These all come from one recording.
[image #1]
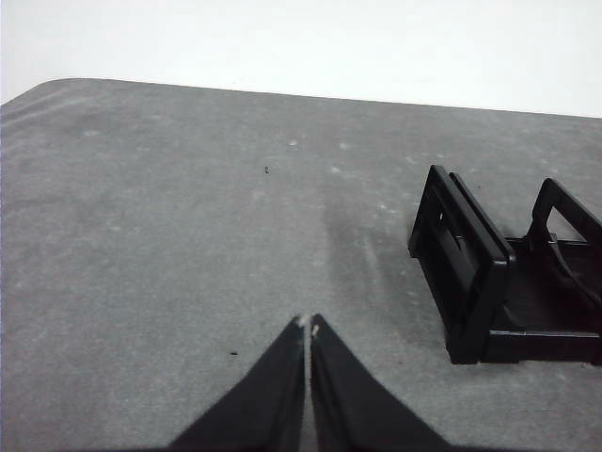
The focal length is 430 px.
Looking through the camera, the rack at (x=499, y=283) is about 0.230 m away.
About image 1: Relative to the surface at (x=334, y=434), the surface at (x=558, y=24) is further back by 0.575 m.
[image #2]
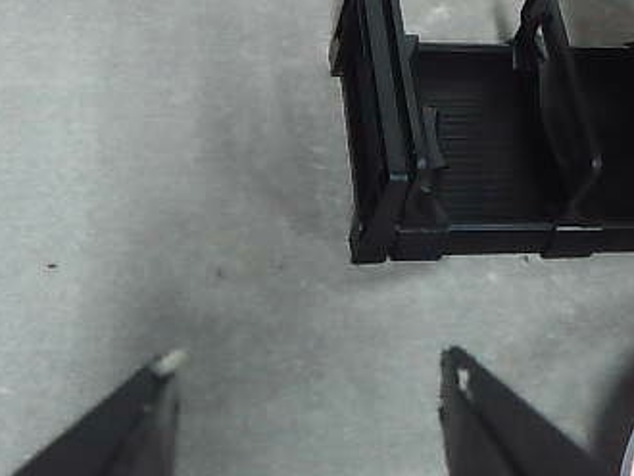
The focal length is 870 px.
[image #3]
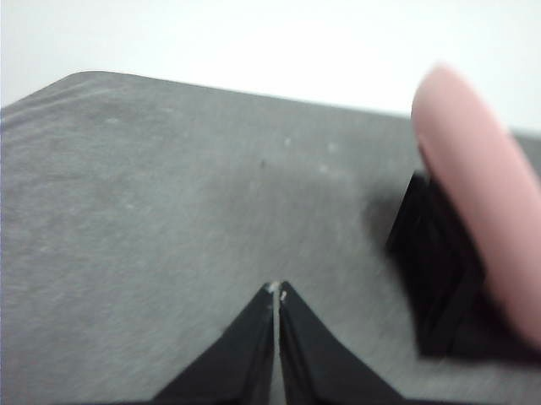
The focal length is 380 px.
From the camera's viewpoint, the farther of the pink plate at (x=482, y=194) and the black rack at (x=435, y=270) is the black rack.
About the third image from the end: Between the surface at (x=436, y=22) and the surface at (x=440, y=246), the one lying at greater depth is the surface at (x=436, y=22).
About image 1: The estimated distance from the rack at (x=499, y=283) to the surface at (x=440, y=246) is 0.075 m.
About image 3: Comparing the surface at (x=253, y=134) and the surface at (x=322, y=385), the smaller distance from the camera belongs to the surface at (x=322, y=385).
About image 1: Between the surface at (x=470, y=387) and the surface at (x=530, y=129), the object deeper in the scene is the surface at (x=530, y=129).
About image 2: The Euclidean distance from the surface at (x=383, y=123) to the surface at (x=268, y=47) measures 0.131 m.
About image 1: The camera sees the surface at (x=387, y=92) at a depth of 0.711 m.
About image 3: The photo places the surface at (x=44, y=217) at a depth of 0.332 m.
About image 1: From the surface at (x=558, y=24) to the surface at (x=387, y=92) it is 0.273 m.
